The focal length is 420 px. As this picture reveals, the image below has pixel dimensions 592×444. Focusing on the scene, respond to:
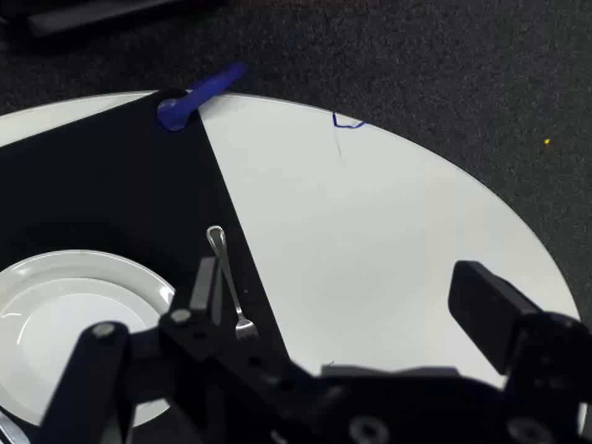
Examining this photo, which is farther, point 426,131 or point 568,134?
point 568,134

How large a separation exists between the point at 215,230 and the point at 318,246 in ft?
0.380

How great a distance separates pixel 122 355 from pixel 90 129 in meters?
0.336

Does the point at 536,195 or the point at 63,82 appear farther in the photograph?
the point at 536,195

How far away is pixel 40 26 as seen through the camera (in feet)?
2.866

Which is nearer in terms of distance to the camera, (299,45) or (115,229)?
(115,229)

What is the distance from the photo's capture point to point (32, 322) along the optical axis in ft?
1.369

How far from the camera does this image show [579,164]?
55.06 inches

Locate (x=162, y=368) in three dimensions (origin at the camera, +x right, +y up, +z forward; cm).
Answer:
(-3.5, -3.8, 10.6)

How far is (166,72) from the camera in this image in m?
1.044

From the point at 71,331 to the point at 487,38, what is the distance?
1231 millimetres

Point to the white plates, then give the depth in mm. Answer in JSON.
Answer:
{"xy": [61, 333], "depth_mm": 434}

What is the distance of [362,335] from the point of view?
534mm

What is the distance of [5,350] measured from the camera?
16.40 inches

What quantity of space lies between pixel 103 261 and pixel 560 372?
1.291ft

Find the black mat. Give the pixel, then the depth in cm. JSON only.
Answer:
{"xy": [110, 179], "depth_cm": 39.5}

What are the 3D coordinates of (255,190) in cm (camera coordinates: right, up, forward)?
(-4.2, 3.3, 43.2)

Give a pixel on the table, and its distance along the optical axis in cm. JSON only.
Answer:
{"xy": [369, 247], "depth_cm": 48.6}

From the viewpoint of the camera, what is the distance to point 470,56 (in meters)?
1.203

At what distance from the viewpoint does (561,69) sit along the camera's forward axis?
1.272 meters
